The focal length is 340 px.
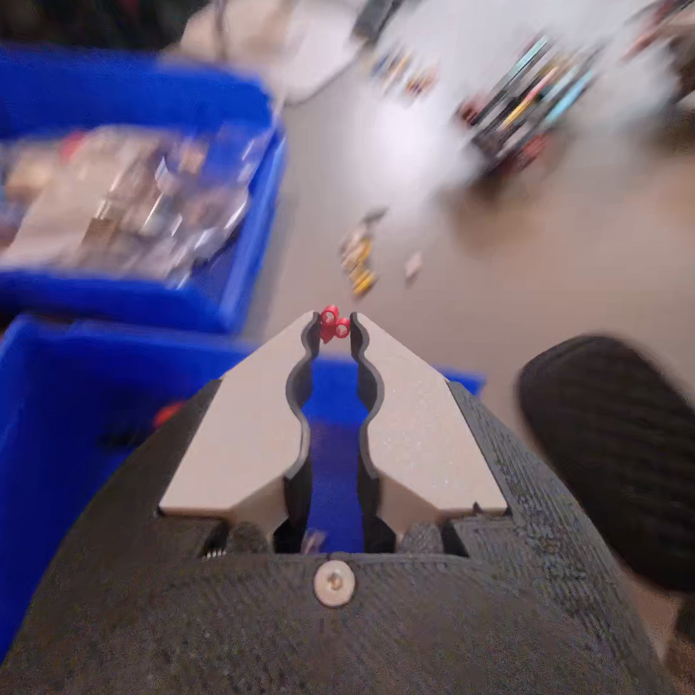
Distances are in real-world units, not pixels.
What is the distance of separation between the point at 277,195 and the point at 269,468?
1.184 ft

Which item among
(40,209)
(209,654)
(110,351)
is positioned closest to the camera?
(209,654)

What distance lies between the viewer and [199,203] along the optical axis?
290mm

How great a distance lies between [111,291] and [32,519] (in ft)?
0.510

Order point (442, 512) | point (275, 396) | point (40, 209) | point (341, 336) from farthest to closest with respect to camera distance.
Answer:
1. point (40, 209)
2. point (341, 336)
3. point (275, 396)
4. point (442, 512)

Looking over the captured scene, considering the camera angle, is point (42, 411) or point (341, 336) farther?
point (42, 411)

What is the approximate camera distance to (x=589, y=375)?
288 mm

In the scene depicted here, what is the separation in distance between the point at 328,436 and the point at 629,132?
50.6 centimetres

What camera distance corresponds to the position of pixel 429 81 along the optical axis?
449 millimetres

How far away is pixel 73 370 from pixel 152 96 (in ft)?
0.845

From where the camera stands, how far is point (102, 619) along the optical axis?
1.88 inches

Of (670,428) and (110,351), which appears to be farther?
(670,428)

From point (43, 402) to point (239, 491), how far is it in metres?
0.230

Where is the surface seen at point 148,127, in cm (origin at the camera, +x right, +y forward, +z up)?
(-19.7, 33.5, 21.8)

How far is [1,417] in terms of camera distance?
0.625 ft

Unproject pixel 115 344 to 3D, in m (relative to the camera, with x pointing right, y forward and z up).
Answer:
(-0.139, 0.202, 0.002)

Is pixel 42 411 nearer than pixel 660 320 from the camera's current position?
Yes

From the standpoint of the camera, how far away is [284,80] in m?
0.437

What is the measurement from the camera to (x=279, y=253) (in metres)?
0.345

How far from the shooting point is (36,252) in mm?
238

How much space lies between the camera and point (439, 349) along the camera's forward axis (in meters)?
0.313

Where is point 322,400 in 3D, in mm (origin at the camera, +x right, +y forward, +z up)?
(-18, 242, -37)

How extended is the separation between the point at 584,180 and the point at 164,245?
1.452ft
